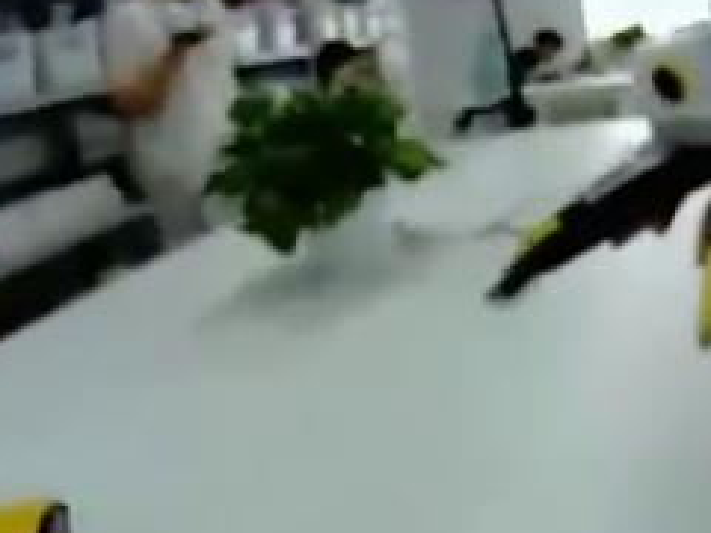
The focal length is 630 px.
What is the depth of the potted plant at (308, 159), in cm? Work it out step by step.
Actual span ≈ 29.7 cm
Edge pixels: (240, 225), (384, 88)
Span in the image = √((384 − 240)² + (225 − 88)²) = 199 px
Depth = focal length × actual span ÷ span in the image = 630 × 29.7 ÷ 199 = 94.0 cm
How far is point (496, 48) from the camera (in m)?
2.37
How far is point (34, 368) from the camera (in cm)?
81.6
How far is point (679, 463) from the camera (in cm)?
40.5
